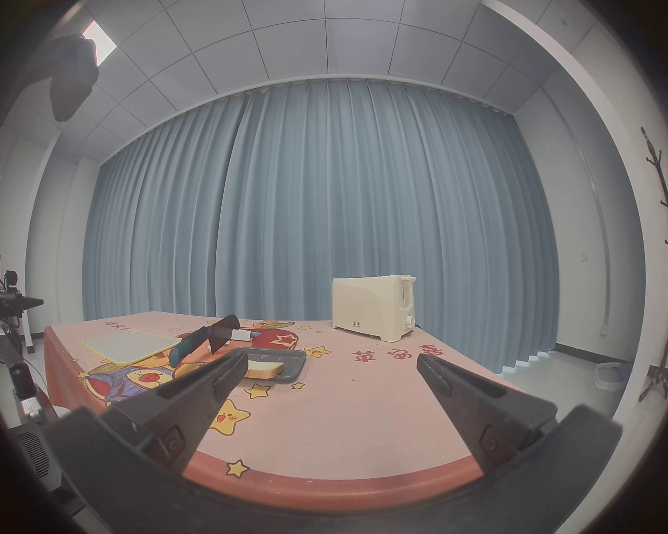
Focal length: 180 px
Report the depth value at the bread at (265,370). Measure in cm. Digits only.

21.7

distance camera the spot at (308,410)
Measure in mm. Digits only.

180

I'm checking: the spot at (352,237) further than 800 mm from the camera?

yep

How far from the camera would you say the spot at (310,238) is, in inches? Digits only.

45.8

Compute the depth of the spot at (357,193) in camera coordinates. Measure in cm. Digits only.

117.8

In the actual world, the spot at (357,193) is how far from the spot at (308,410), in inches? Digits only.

47.9

